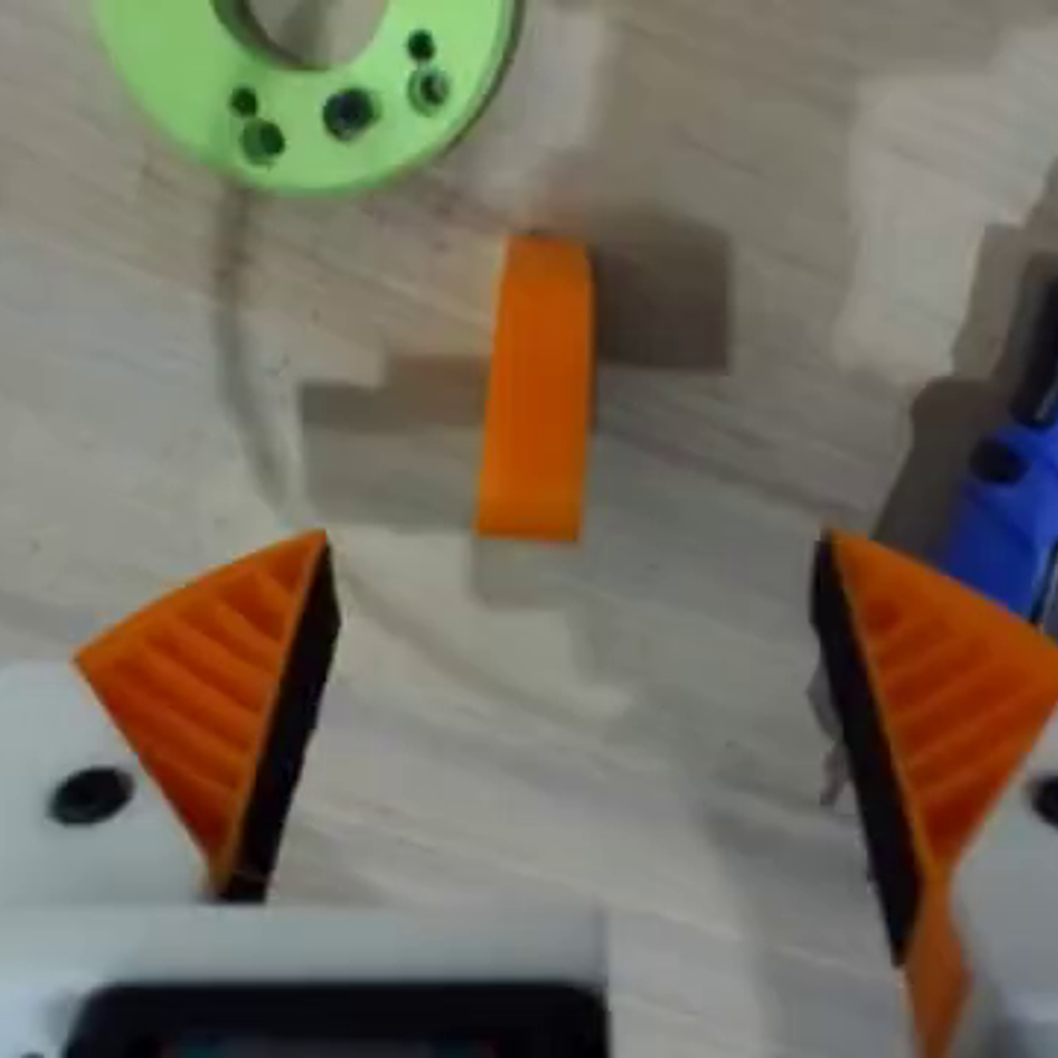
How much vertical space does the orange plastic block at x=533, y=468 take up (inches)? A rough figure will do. The orange plastic block at x=533, y=468 rises 3 inches from the table.
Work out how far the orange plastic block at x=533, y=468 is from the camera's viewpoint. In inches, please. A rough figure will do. The estimated depth of the orange plastic block at x=533, y=468 from the camera is 8 inches.
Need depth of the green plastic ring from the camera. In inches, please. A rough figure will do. The camera sees the green plastic ring at a depth of 9 inches.
